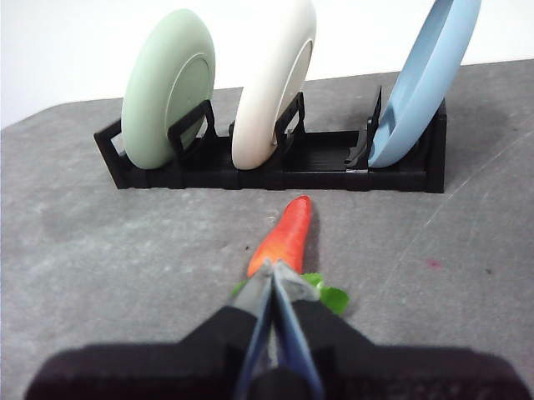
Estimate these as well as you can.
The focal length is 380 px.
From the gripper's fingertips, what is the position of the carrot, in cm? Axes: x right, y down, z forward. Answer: (0.9, 0.9, 15.8)
